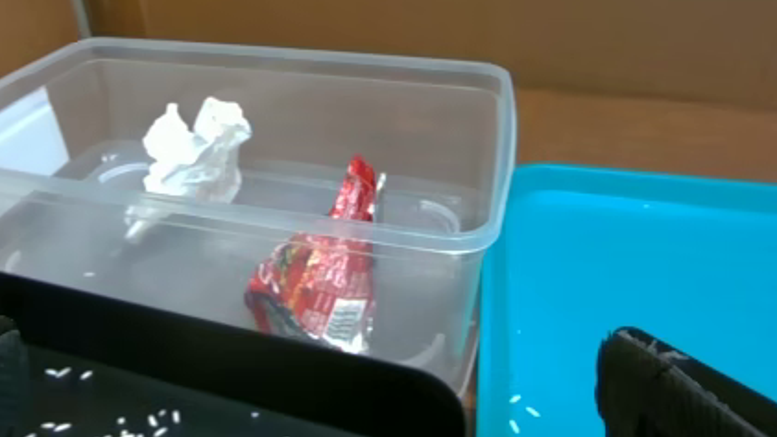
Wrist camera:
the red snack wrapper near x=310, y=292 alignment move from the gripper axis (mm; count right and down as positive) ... [-2, 112]
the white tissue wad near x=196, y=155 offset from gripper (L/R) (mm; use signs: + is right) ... -72
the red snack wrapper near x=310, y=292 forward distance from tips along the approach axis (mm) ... 147
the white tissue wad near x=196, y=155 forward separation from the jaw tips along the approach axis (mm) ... 252
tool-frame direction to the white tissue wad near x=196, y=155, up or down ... down
